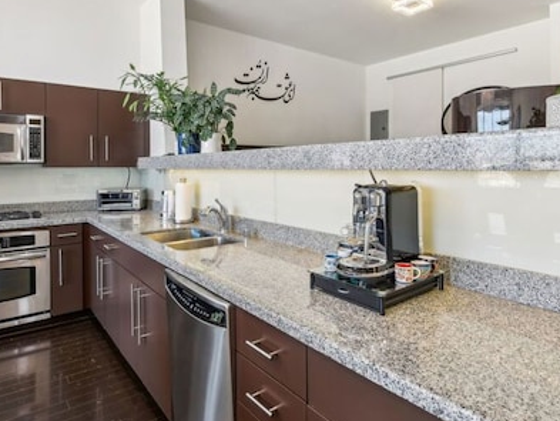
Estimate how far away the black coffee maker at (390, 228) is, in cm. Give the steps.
Edge pixels: (389, 184), (389, 262)
Real size ≈ 24.7 cm
Size in the image = 262 - 184 = 78 px
Focal length ≈ 390 px
Depth = focal length * real size / size in the image = 390 * 24.7 / 78 = 123.5 cm
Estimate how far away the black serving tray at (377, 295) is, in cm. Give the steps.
Edge pixels: (309, 286), (444, 287)
Real size ≈ 38.7 cm
Size in the image = sqrt((444 - 309)^2 + (287 - 286)^2) = 135 px
Depth = focal length * real size / size in the image = 390 * 38.7 / 135 = 111.8 cm
